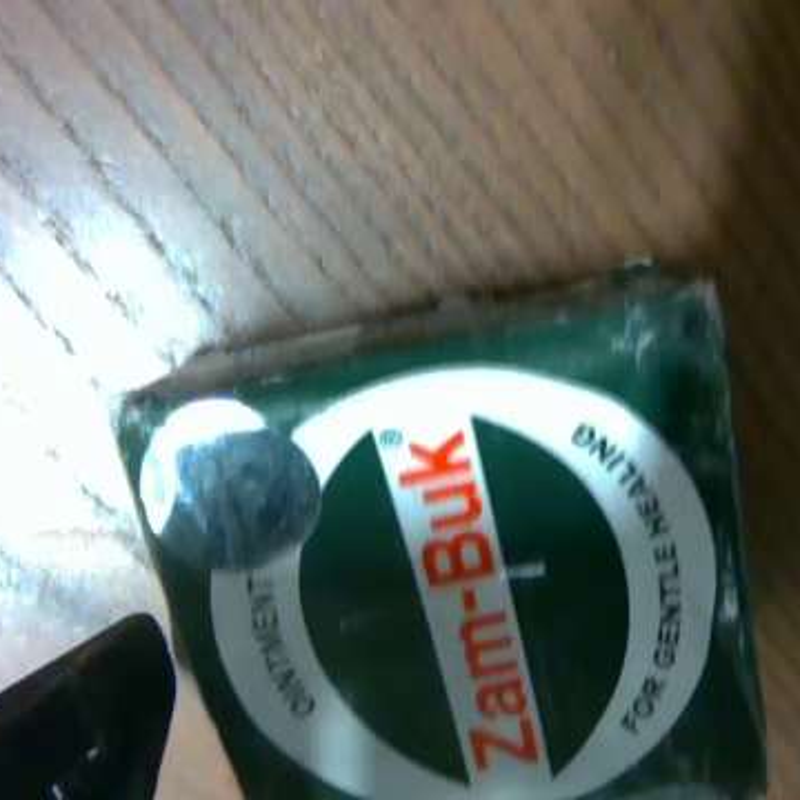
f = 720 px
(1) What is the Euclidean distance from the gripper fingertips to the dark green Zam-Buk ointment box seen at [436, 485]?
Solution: ~34mm
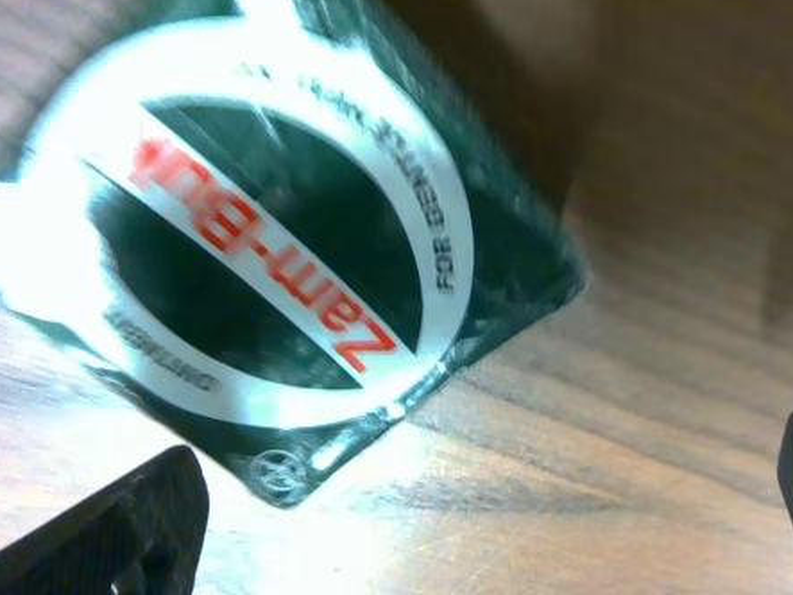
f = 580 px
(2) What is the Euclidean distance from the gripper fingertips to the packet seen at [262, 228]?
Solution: ~52mm
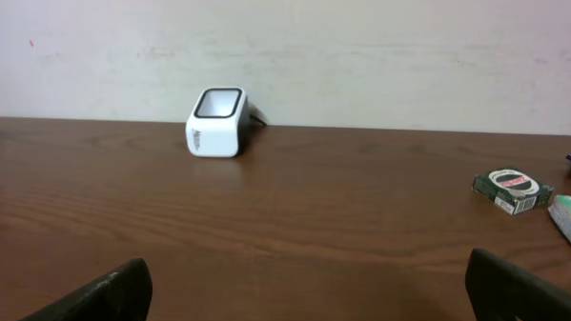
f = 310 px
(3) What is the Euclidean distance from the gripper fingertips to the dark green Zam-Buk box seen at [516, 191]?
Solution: ~389mm
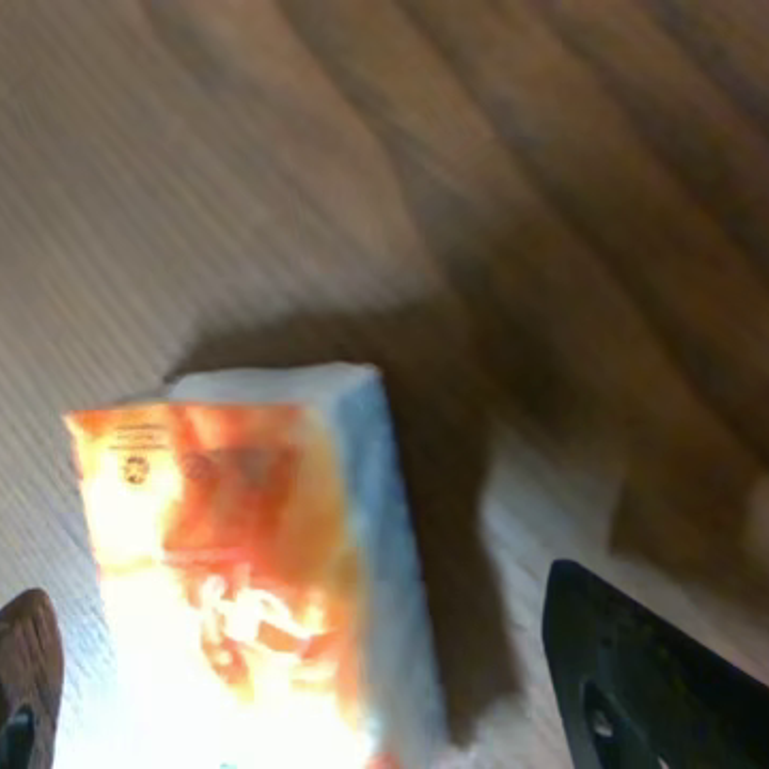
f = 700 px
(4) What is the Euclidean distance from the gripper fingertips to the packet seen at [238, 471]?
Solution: ~23mm
